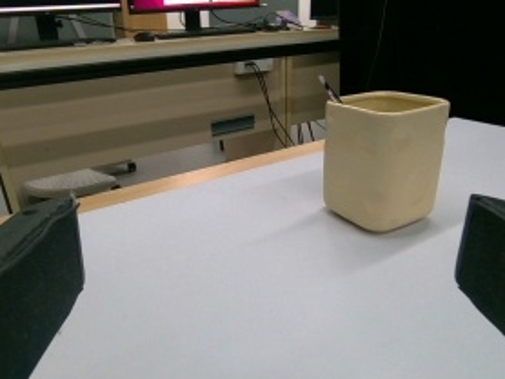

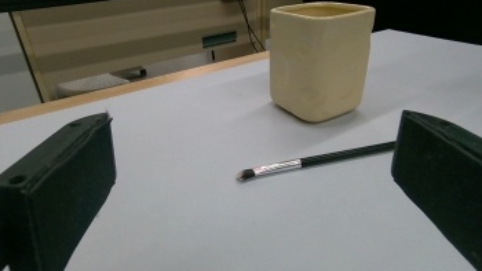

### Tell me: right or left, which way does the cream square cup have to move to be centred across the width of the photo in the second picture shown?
left

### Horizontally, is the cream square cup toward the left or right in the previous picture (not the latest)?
right

